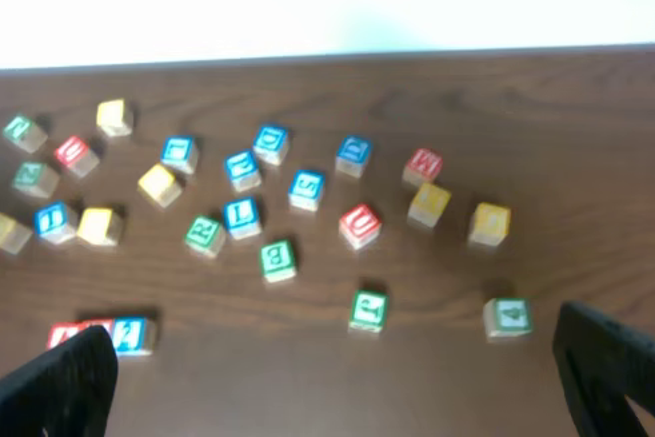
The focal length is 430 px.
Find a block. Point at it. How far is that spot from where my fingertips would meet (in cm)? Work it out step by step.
Where the fingertips would meet: pixel (320, 353), depth ~ 9.5 cm
Block: pixel (354, 151), depth ~ 47.3 cm
Forward = object depth - fingertip depth = 47.3 - 9.5 = 37.8 cm
Right of the fingertips ~ 3.6 cm
Down from the fingertips ~ -8.1 cm
Total distance = sqrt(forward**2 + right**2 + down**2) = sqrt(37.8**2 + 3.6**2 + (-8.1)**2) = 38.8 cm
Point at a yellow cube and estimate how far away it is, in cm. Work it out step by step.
Location: (490, 221)
Edges: (486, 244), (493, 204)
Size in the image = sqrt((493 - 486)**2 + (244 - 204)**2) = 41 px
True size ~ 4.1 cm
Distance from the camera = focal length * true size / size in the image = 430 * 4.1 / 41 = 43.0 cm
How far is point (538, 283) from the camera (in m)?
0.43
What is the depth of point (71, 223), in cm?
46.3
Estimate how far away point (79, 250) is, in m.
0.47
